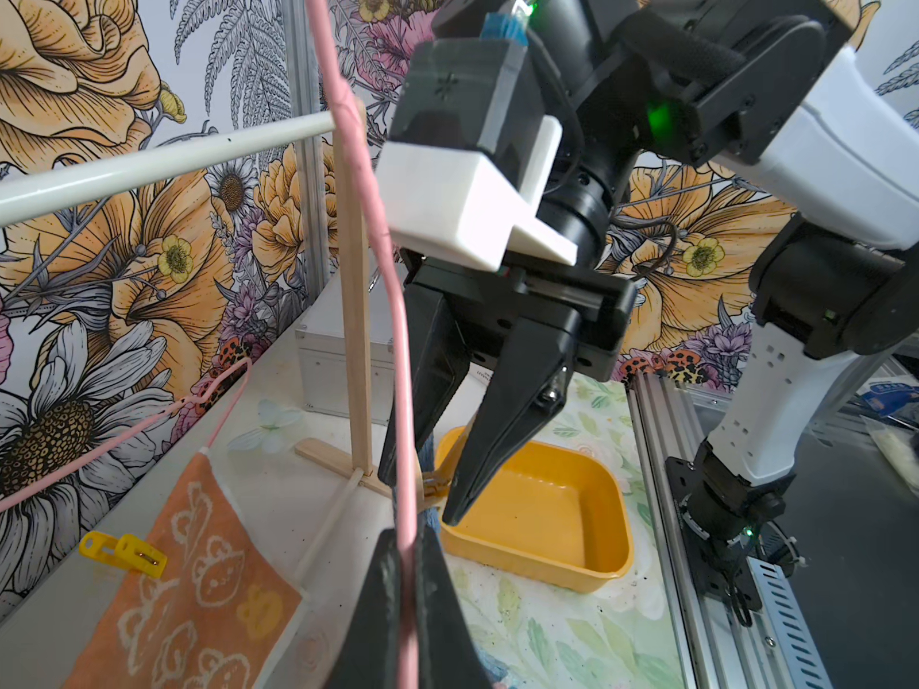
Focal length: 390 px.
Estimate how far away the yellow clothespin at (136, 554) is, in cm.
23.8
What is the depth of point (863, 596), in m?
0.490
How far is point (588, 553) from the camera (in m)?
0.502
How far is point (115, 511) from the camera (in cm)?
51.9
